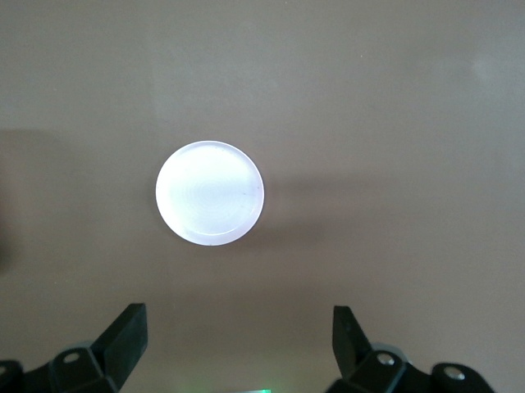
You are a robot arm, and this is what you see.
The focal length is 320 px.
For the TCP to aim directly at the pale pink plate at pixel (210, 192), the required in-plane correction is 0.081 m left and 0.023 m up.
The camera is separated from the pale pink plate by 0.562 m.
